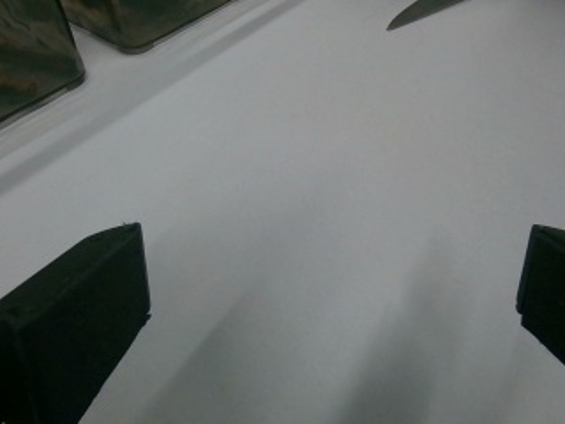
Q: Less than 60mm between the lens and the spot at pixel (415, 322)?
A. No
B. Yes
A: A
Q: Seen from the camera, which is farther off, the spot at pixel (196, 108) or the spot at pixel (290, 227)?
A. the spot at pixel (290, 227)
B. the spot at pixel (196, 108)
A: B
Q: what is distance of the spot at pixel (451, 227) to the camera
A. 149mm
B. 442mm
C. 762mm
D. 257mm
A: A
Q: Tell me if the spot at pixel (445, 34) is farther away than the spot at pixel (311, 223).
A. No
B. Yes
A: B
